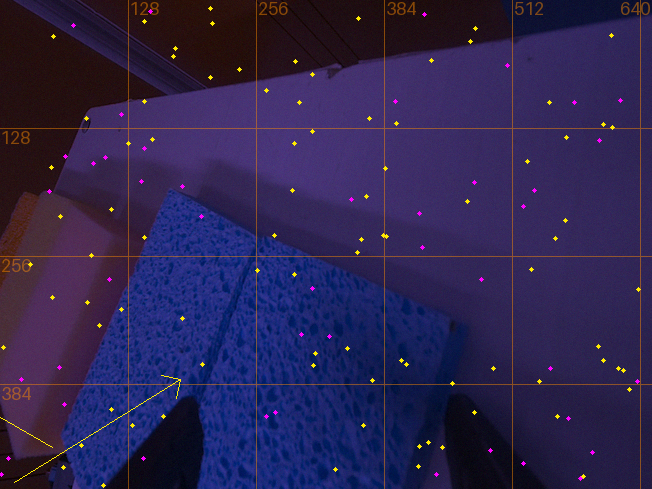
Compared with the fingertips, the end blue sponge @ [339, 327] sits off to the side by 0.6 centimeters right.
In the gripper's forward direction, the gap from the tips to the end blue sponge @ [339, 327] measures 2.3 centimeters.
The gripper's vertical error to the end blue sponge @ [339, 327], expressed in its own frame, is 0.4 centimeters up.
